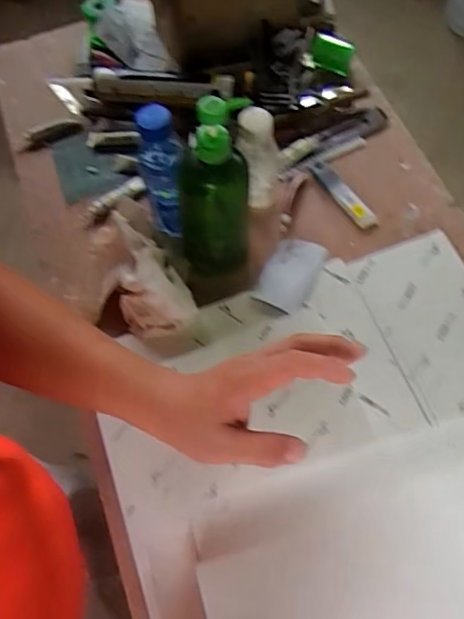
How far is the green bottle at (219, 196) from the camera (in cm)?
62.9
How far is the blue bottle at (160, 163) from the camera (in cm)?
68.1
